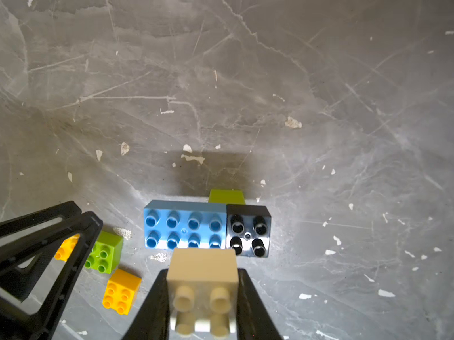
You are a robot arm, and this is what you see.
**Question:** How wide is the yellow brick at <124, 284> where the fingers would close on it?
**Answer:** 3.4 cm

**Question:** I need to know which of the blue brick at <183, 224> and the lime green brick at <103, 259> is farther from the camera.
**Answer:** the lime green brick

